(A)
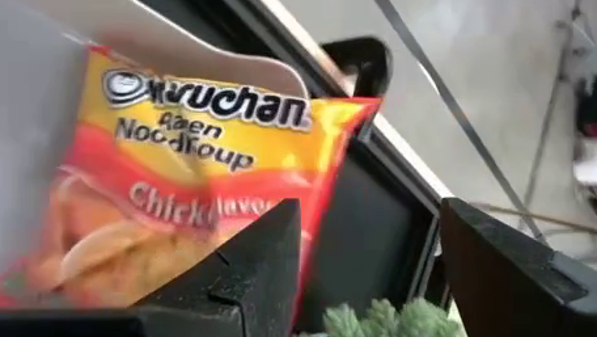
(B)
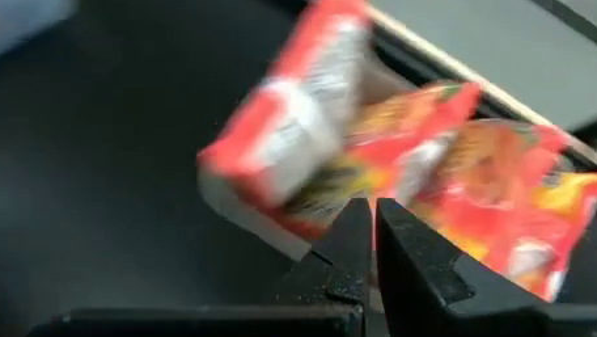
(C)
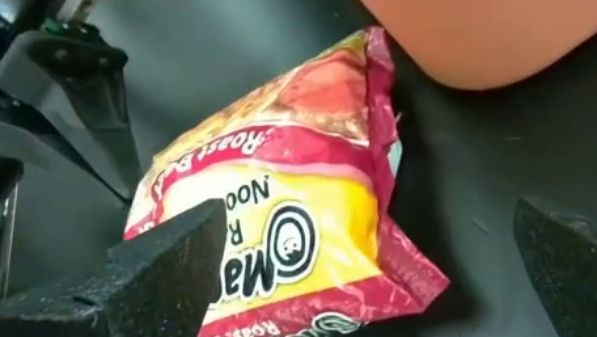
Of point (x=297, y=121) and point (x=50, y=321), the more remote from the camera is point (x=297, y=121).
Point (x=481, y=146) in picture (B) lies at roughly 0.7 ft from the camera.
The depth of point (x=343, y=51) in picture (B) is 0.7 ft.
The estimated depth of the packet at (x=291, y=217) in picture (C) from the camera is 0.4 ft.
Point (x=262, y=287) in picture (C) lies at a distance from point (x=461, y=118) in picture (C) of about 0.3 ft.
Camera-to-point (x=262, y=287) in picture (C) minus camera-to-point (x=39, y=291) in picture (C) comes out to 0.2 ft.
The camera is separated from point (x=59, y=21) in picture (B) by 1.1 ft.
